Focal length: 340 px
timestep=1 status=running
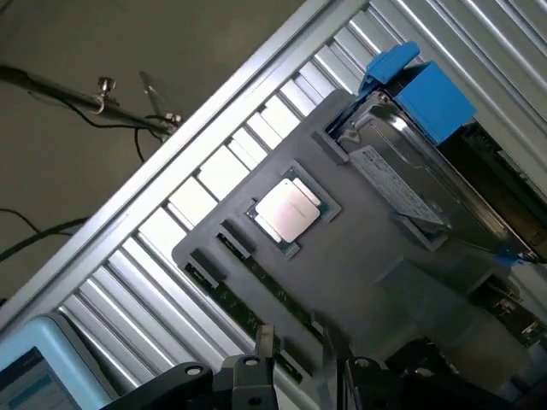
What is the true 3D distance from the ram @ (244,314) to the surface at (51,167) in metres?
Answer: Approximately 1.191 m.
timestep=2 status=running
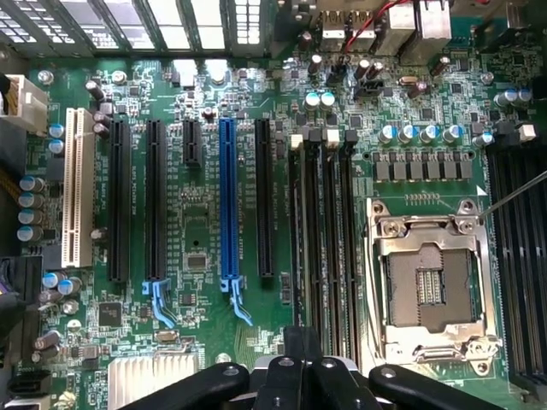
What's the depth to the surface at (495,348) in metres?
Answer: Approximately 0.194 m.
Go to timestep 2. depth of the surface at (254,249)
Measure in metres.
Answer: Approximately 0.193 m.
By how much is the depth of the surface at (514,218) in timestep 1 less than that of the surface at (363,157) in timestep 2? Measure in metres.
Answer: 0.069 m.
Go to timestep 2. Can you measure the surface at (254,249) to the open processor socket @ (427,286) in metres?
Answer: Approximately 0.103 m.
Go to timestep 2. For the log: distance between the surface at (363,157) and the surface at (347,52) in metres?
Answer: Approximately 0.067 m.
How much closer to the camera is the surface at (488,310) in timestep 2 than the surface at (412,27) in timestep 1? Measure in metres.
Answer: 0.083 m.
